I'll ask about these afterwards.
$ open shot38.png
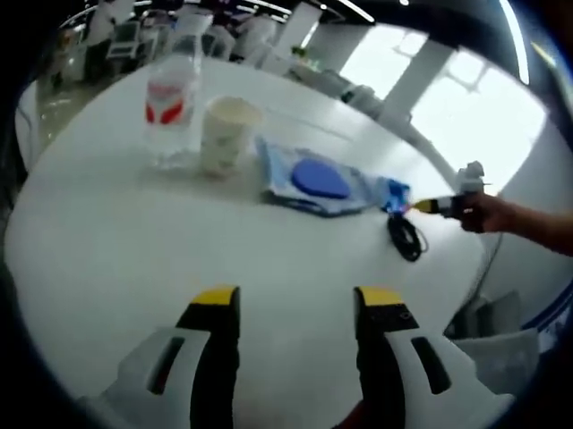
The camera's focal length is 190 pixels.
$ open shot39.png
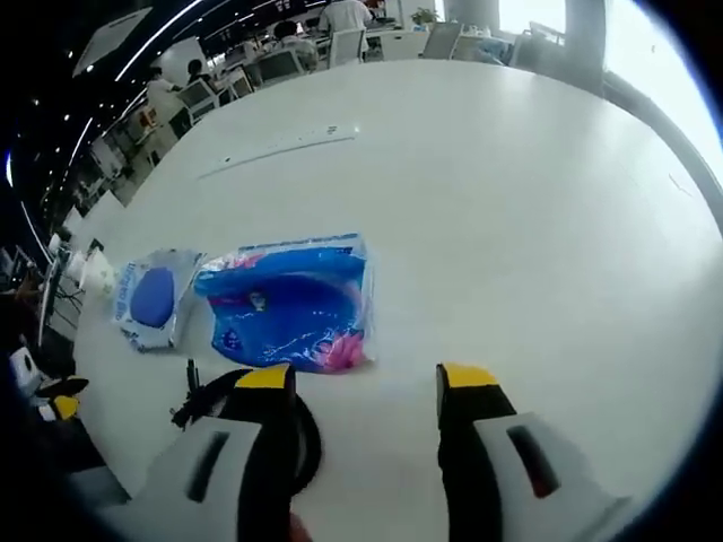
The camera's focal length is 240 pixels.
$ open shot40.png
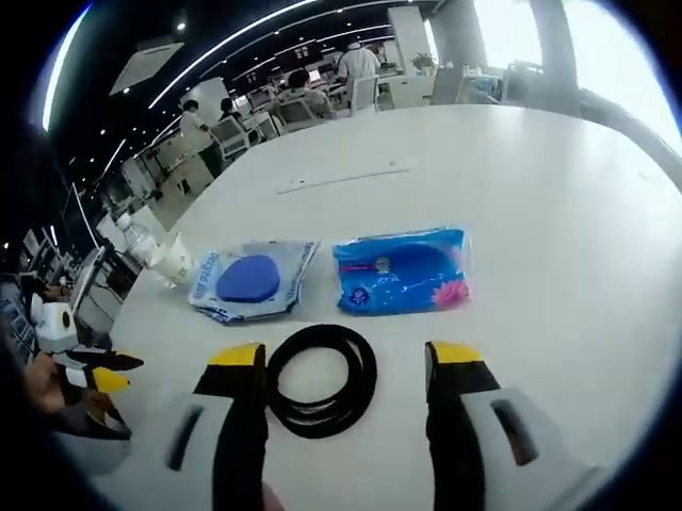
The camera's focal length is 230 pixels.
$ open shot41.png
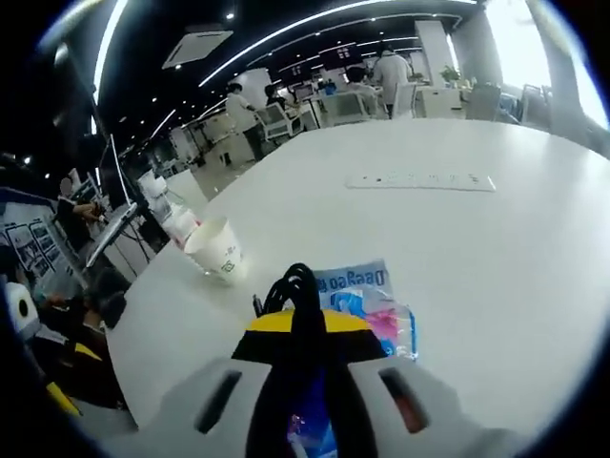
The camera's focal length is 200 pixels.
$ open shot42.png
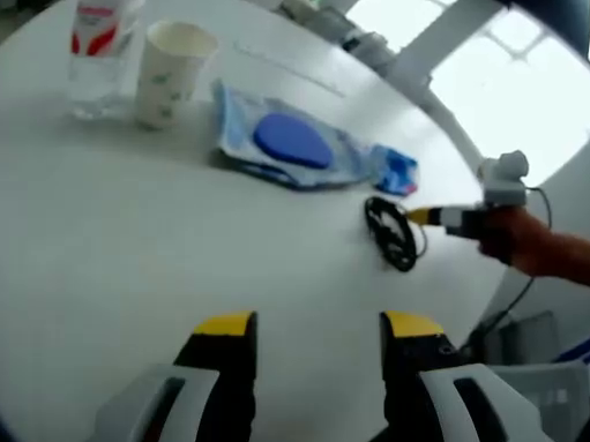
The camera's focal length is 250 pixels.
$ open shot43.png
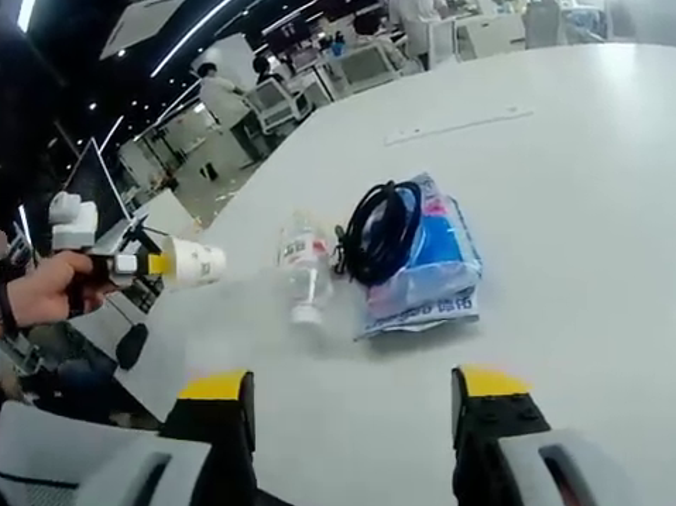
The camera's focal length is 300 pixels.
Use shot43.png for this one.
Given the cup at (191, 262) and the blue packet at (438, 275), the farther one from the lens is the cup.
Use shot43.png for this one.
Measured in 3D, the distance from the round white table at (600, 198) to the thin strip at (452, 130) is 0.305 metres.
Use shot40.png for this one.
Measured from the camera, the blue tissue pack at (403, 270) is 0.218 metres away.
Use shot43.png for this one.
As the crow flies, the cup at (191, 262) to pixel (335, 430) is 0.264 metres.
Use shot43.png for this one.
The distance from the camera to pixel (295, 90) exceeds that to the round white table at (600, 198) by 2.651 metres.
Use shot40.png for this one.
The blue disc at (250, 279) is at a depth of 0.277 metres.
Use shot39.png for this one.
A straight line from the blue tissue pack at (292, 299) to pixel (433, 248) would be 0.110 metres long.
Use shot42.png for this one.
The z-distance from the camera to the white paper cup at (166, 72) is 0.133 metres.
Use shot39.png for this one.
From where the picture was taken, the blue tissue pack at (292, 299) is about 0.153 metres away.
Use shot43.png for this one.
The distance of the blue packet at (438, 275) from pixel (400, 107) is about 0.612 metres.
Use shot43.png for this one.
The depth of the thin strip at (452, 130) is 0.465 metres.
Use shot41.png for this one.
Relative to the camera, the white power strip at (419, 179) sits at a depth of 0.361 metres.
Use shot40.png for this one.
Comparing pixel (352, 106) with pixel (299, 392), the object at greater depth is pixel (352, 106).
